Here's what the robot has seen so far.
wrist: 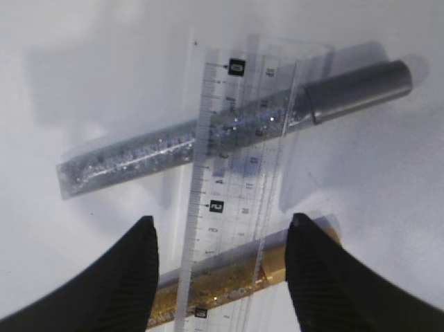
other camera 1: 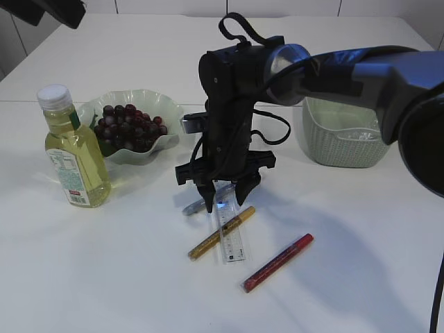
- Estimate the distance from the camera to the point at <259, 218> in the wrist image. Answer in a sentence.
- In camera coordinates, the point at <259, 218> in the wrist image has a depth of 13.8cm.
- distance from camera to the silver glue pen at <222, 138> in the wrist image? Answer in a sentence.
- The silver glue pen at <222, 138> in the wrist image appears at a camera distance of 11.9cm.
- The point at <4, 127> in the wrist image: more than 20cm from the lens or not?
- No.
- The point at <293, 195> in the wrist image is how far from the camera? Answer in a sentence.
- The estimated depth of the point at <293, 195> in the wrist image from the camera is 13.8cm.
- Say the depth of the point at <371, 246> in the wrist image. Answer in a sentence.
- As far as I can tell, the point at <371, 246> in the wrist image is 14.5cm from the camera.
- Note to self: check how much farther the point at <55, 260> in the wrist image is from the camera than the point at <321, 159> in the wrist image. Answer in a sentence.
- Compared with the point at <321, 159> in the wrist image, the point at <55, 260> in the wrist image is farther from the lens by 2.3cm.
